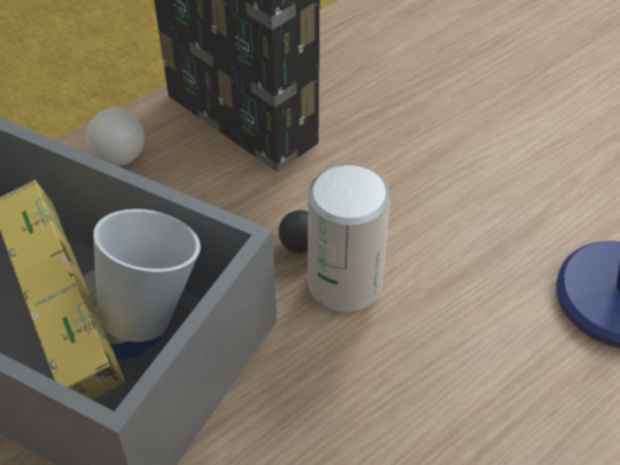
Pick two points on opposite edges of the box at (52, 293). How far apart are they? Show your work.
Real span ≈ 4.5 cm
Opposite edges: (27, 304), (83, 281)
Span in the image = √((83 − 27)² + (304 − 281)²) = 61 px
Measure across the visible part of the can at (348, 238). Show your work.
Real span ≈ 6.4 cm
Opposite edges: (308, 238), (386, 238)
Span in the image = 386 − 308 = 78 px
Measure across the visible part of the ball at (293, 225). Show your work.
Real span ≈ 3.6 cm
Opposite edges: (293, 211), (293, 251)
Span in the image = 251 − 211 = 40 px
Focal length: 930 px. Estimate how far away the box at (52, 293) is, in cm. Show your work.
Depth = focal length × real span / span in the image = 930 × 4.5 / 61 = 68.6 cm
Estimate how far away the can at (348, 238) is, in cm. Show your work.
Depth = focal length × real span / span in the image = 930 × 6.4 / 78 = 76.3 cm
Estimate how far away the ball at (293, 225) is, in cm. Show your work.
Depth = focal length × real span / span in the image = 930 × 3.6 / 40 = 83.7 cm
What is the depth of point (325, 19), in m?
1.100
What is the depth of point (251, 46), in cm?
83.7
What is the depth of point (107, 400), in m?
0.754
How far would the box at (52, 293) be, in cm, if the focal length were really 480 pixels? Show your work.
Depth = focal length × real span / span in the image = 480 × 4.5 / 61 = 35.4 cm
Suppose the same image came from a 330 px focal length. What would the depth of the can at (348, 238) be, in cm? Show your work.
Depth = focal length × real span / span in the image = 330 × 6.4 / 78 = 27.1 cm
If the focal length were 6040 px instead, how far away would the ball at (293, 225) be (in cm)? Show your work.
Depth = focal length × real span / span in the image = 6040 × 3.6 / 40 = 543.6 cm
